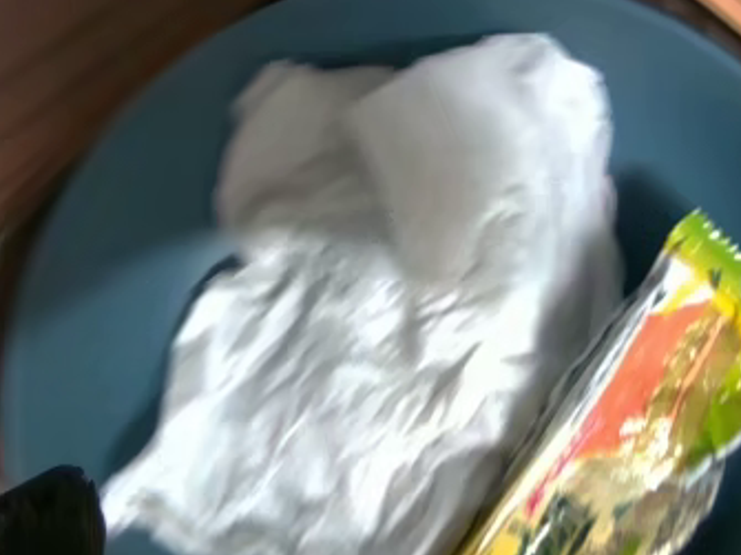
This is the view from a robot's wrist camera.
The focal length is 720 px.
**Question:** Where is the light blue bowl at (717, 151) vertically relative to where my hand is pointing, in the wrist camera image?
**Answer:** up: 1.9 centimeters

**Question:** Measure the sideways offset of the light blue bowl from the jaws.
**Answer:** right: 6.8 centimeters

**Question:** What distance is the light blue bowl from the camera at?
**Answer:** approx. 17.1 centimeters

